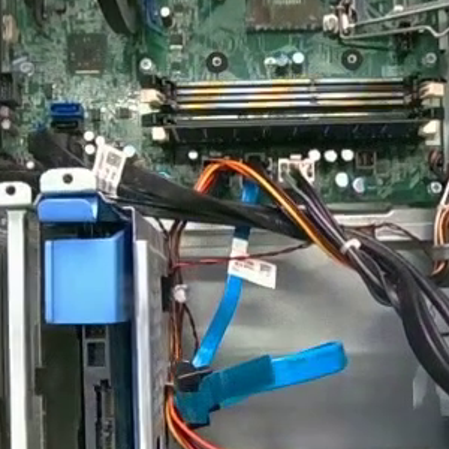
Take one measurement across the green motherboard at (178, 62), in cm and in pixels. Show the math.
Actual size ≈ 24.3 cm
Edges: (3, 62), (442, 62)
Size in the image = 442 − 3 = 439 px
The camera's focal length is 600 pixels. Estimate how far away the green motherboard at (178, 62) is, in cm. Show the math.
Depth = focal length × actual size / size in the image = 600 × 24.3 / 439 = 33.2 cm
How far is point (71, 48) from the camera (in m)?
0.327
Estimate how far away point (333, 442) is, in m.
0.341
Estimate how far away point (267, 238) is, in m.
0.306
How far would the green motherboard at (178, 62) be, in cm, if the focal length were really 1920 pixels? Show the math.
Depth = focal length × actual size / size in the image = 1920 × 24.3 / 439 = 106.3 cm
